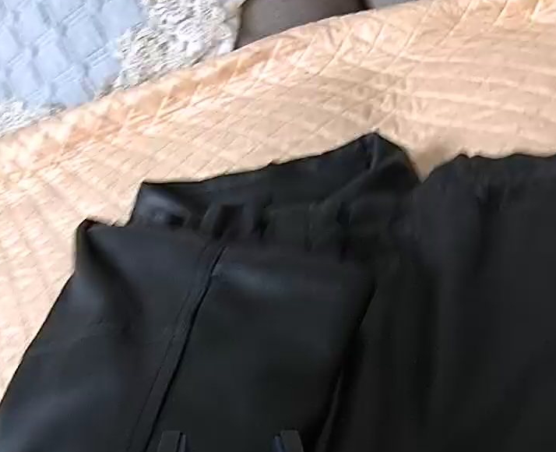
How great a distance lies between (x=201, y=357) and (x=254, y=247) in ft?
0.192

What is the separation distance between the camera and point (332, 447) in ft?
0.480

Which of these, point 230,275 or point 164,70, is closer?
point 230,275

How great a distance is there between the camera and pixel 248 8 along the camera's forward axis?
487mm

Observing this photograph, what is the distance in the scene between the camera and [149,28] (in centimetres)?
50.3

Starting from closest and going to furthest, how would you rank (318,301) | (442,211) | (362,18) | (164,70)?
(318,301)
(442,211)
(362,18)
(164,70)

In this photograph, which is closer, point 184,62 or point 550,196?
point 550,196

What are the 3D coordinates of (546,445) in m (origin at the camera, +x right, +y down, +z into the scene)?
(0.080, 0.058, 0.112)

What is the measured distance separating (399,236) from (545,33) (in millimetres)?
311

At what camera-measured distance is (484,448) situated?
125mm

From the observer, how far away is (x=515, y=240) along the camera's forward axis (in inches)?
7.45

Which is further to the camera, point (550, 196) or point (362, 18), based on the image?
point (362, 18)

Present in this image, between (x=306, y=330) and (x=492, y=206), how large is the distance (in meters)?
0.111

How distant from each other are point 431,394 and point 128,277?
0.523 feet

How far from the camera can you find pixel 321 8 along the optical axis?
50.1 cm

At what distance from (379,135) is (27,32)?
1.618 feet

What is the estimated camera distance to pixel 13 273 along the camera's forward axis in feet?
1.377

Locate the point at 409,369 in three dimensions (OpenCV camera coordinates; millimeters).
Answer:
(48, 50, 164)

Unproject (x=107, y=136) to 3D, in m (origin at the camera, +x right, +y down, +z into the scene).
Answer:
(-0.204, -0.115, 0.557)

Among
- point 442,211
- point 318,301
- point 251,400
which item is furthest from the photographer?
point 442,211

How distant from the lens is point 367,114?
39.4cm

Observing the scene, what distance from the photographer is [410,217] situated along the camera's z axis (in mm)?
238

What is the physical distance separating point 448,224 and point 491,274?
0.133 feet
